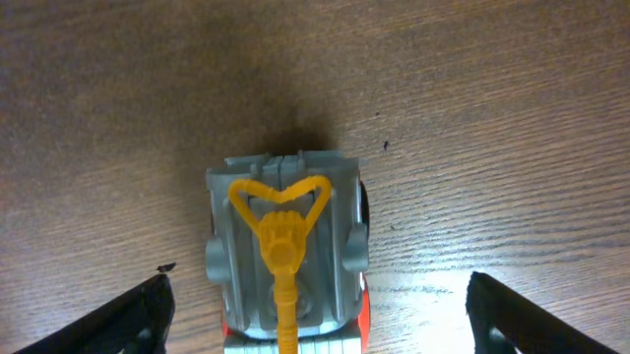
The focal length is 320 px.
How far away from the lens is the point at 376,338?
0.550ft

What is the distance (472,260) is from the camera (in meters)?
0.163

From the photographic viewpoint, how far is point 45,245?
15.4 cm

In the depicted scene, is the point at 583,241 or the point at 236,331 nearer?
the point at 236,331

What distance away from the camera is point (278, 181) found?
8.4cm

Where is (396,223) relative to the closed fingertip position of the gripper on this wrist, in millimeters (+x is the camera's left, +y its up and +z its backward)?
(-42, 11, -63)

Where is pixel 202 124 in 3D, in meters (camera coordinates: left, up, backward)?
(0.051, 0.024, -0.147)

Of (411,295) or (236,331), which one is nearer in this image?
(236,331)

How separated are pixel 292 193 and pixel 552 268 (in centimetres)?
16.3

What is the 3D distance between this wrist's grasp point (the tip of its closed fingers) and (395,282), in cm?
8.3

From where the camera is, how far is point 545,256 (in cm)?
16.4

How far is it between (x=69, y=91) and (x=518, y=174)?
0.215 meters

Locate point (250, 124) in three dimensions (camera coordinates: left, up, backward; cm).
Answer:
(2.8, 2.4, -14.8)

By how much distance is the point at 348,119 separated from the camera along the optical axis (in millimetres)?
149

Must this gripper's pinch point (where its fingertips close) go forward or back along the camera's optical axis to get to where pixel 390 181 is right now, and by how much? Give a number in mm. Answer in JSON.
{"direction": "forward", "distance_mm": 60}

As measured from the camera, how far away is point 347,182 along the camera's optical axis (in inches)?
3.45

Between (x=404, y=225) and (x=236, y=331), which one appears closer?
(x=236, y=331)

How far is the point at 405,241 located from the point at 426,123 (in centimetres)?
5.9

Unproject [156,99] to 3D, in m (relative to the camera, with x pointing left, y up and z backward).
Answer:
(0.071, 0.035, -0.145)

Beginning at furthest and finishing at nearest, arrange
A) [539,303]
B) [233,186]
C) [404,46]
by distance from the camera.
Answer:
1. [539,303]
2. [404,46]
3. [233,186]

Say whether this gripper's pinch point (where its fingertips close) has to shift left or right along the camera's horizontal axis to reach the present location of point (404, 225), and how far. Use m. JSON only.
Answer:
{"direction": "right", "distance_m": 0.046}

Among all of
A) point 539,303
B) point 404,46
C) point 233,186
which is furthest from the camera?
point 539,303

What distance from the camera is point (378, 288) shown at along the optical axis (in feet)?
0.536

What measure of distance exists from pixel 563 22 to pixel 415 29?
0.226ft

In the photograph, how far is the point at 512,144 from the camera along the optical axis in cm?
15.4

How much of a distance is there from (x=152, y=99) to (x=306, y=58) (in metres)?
0.073

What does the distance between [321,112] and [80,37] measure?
0.111 m
